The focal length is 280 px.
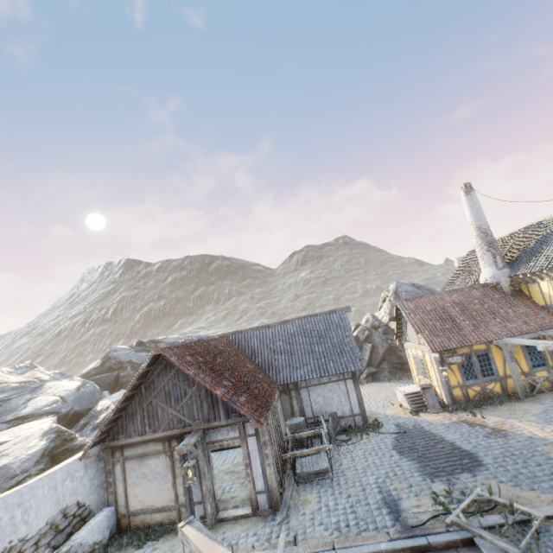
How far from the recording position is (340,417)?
46.3 feet

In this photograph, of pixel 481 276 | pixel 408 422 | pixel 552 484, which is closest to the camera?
pixel 552 484

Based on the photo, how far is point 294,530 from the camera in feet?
26.3

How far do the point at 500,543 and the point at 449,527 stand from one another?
108cm

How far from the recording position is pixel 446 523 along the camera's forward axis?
7.02 meters

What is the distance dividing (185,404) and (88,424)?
44.7ft

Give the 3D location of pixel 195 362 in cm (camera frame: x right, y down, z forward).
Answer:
(-289, 308, 990)

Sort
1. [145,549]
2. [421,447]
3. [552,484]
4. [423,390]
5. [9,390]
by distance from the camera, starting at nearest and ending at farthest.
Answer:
[552,484] < [145,549] < [421,447] < [423,390] < [9,390]

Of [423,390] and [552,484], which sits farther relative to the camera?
[423,390]

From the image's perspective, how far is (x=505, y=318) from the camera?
1478 centimetres

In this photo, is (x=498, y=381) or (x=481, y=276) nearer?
(x=498, y=381)

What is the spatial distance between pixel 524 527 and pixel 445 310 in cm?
1074

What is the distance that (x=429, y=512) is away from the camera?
762 centimetres

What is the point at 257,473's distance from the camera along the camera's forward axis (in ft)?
30.3

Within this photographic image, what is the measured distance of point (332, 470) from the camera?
33.5ft

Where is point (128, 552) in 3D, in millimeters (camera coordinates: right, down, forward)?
(-4597, 8565, 8578)

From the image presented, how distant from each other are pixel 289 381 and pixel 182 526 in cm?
966

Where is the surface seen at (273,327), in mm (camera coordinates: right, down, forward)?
(-182, 3042, 16641)

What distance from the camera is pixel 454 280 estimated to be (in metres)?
22.8

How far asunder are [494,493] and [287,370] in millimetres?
8717

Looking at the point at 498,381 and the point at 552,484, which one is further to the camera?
the point at 498,381

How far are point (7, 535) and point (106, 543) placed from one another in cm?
302

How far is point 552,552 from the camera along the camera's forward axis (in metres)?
5.92
